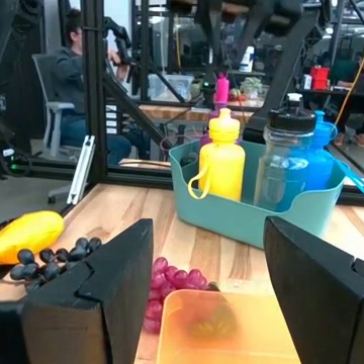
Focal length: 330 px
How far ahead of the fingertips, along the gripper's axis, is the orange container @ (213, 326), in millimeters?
Approximately 152 mm.
